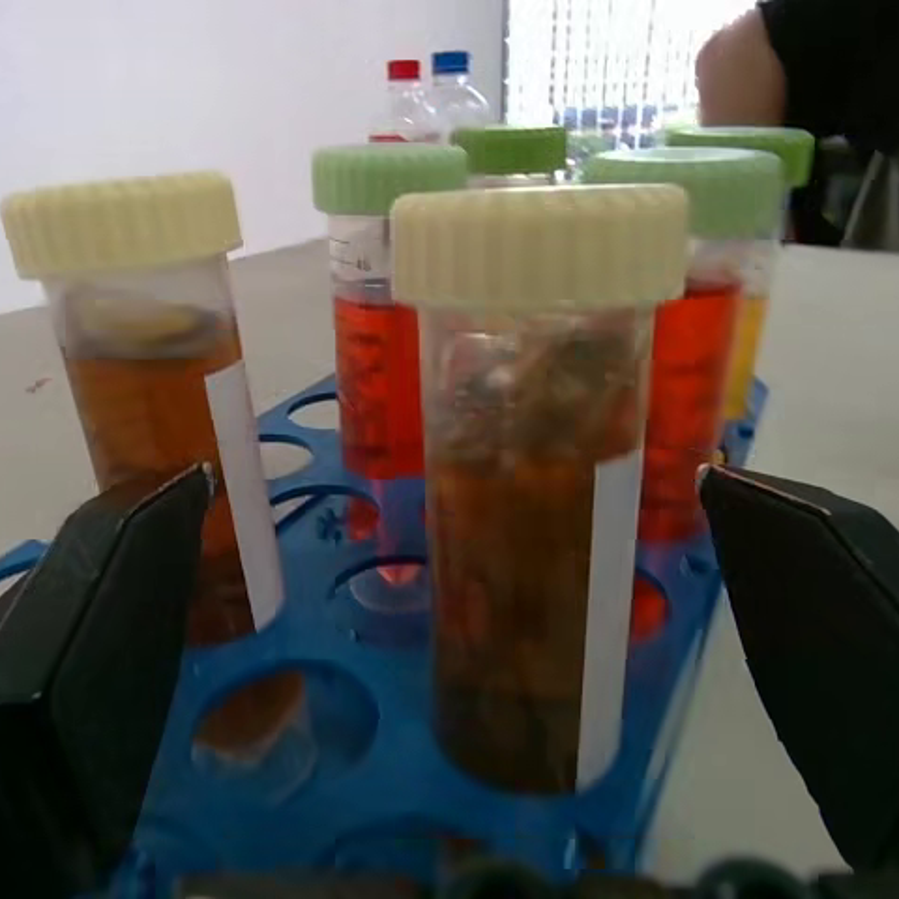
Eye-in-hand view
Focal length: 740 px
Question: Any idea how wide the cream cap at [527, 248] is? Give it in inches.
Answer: 0.5 inches.

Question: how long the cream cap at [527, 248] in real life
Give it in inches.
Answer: 1.3 inches.

